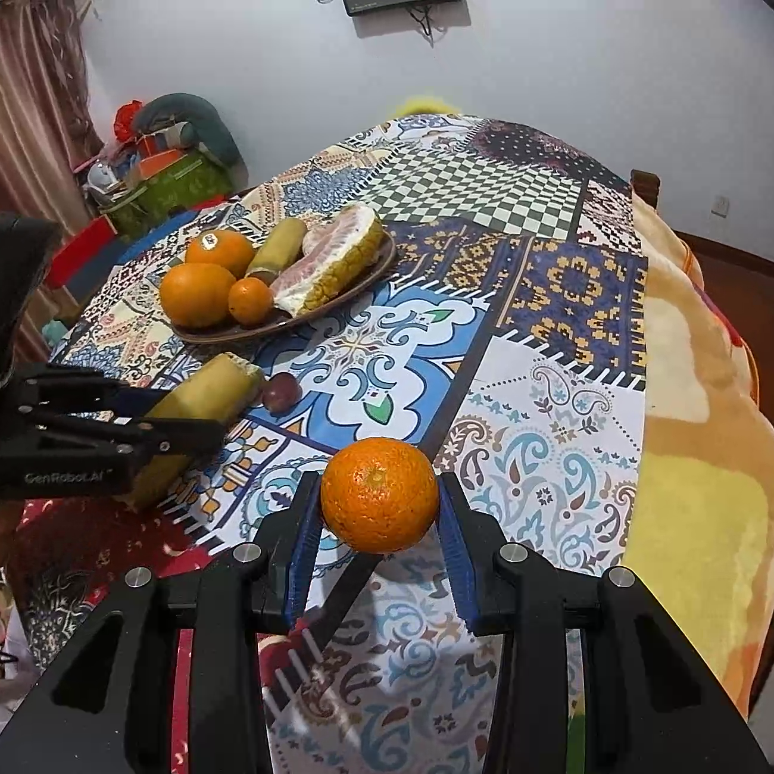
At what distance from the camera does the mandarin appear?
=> 98 mm
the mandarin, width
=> 35 mm
